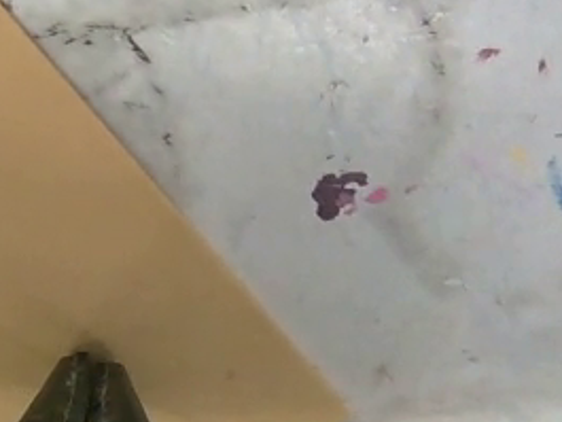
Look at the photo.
Question: Tell me how far into the scene the point at <134, 211> sits, measured from the camera.
Answer: 133mm.

Question: Tell me how far into the scene the point at <259, 168> sits, measured from the camera.
Answer: 135mm.

Question: Tell me how far into the scene the point at <512, 323> sits, measured from the camera.
Answer: 161mm.

Question: Tell me how far into the scene the point at <516, 227> sits, measured from the camera.
Answer: 149mm.

Question: Tell me how far into the scene the point at <293, 325> sits, measured from the camera.
Answer: 153mm.

